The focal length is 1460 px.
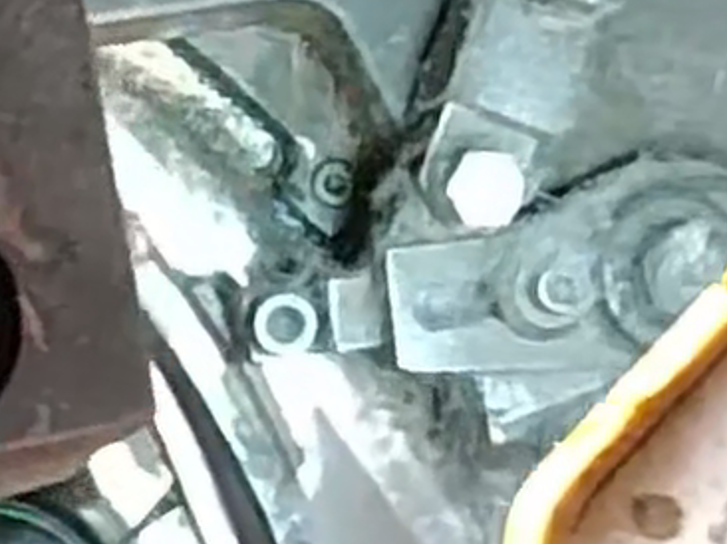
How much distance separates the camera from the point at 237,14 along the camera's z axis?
1.249 ft

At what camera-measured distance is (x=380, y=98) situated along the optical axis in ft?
1.262

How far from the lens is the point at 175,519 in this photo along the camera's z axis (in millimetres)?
435

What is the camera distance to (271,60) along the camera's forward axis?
41.1 centimetres

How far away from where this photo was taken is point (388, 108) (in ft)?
1.262

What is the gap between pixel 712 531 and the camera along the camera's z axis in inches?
6.11

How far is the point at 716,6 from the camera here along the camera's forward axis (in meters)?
0.408

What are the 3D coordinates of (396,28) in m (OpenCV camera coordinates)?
(0.009, -0.064, 0.381)

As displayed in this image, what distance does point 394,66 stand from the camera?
38.3 centimetres

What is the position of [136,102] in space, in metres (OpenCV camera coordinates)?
(-0.065, -0.049, 0.418)

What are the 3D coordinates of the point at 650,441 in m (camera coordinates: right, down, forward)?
(0.031, 0.018, 0.158)

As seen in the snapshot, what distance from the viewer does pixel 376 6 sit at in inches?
14.92
